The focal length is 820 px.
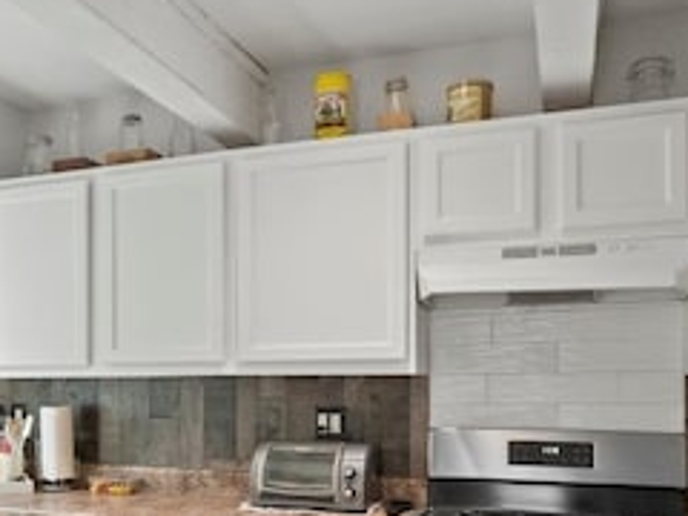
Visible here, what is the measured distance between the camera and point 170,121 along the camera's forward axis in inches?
128

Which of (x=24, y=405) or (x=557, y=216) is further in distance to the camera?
(x=24, y=405)

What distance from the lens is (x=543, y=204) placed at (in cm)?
264

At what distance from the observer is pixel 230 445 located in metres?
3.03

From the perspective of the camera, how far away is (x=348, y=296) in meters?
2.72

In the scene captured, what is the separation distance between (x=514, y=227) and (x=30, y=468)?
2.07 meters

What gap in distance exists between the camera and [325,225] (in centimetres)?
277

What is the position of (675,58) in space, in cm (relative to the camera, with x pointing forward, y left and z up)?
(291, -99, 59)

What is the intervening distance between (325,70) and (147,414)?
1.47 metres

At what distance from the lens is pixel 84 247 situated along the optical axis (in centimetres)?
298

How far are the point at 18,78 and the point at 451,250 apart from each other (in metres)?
1.81

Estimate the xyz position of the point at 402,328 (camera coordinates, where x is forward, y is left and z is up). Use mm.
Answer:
(2659, -168, -234)

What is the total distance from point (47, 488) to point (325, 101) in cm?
179

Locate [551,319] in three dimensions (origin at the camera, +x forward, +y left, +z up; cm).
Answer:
(281, -65, -22)

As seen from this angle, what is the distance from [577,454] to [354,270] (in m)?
0.92

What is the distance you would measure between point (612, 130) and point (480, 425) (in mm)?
981

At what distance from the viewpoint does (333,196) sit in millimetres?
2777

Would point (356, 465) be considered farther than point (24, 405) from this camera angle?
No

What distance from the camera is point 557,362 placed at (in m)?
2.78

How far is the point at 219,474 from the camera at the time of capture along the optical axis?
3032 mm
